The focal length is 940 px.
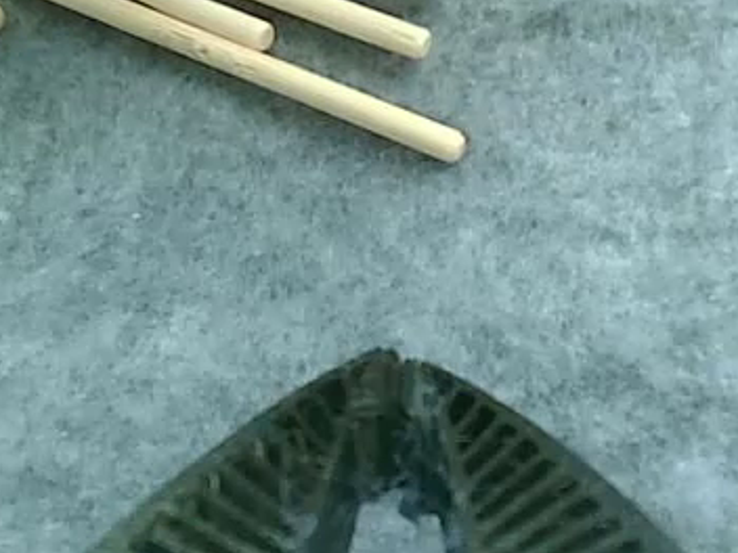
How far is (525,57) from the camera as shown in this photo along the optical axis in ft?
0.53

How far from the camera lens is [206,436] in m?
0.16

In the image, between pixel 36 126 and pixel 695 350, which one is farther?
pixel 36 126

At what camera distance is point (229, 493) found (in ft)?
0.33

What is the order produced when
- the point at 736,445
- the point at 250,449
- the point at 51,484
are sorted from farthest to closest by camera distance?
the point at 51,484
the point at 736,445
the point at 250,449

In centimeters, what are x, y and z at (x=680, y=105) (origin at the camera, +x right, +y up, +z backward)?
(5.2, 2.9, -15.4)

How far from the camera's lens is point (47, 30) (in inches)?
7.25

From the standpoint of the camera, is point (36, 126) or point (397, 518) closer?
point (397, 518)

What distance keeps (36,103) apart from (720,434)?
0.13 m

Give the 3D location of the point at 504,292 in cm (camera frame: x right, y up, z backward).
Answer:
(2.2, -0.3, -15.3)

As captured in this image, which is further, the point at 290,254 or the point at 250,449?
the point at 290,254

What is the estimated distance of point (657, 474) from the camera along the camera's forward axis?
0.14 meters

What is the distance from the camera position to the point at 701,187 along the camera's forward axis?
0.15 meters

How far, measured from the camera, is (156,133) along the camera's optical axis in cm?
17.4

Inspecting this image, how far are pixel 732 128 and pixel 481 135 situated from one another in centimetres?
4.2

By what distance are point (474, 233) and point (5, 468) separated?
0.279 ft

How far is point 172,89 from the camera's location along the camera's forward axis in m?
0.17

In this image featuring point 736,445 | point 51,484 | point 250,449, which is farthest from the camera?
point 51,484

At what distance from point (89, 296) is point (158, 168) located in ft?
0.08

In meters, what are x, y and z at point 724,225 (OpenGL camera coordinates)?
(0.057, 0.008, -0.147)

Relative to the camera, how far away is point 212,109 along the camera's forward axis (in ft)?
0.57

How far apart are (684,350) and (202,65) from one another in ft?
0.33

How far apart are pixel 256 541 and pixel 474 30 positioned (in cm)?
10.3
